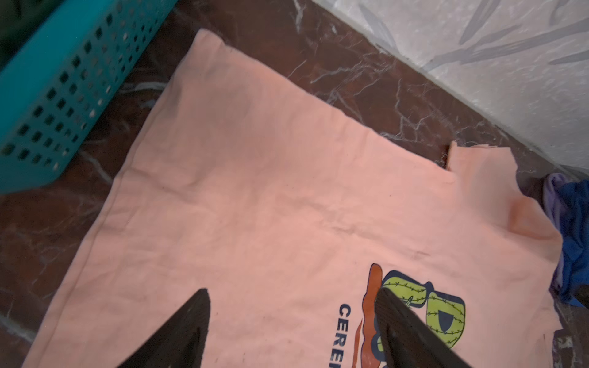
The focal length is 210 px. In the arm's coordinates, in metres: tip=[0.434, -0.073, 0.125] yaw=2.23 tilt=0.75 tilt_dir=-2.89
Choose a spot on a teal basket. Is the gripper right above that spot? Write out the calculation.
Teal basket: at (62, 78)
Going straight down, the gripper lands at: (249, 264)
Offset right in the picture ≈ -0.118 m
Offset up in the picture ≈ 0.106 m
Picture right, in the arm's axes = (cos(yaw), sin(yaw)) = (cos(2.23), sin(2.23)) = (-0.612, 0.790)
Picture up, in the arm's axes = (-sin(yaw), cos(yaw)) = (-0.790, -0.612)
Move = offset right · picture right + offset up · picture up = -0.118 · (-0.612, 0.790) + 0.106 · (-0.790, -0.612) = (-0.012, -0.158) m
Target = tip + move = (0.434, -0.073) + (-0.012, -0.158) = (0.422, -0.231) m
Distance to move = √((-0.012)² + (-0.158)²) = 0.158 m
Lined up (within 0.02 m)? 0.158 ≥ 0.02, so no
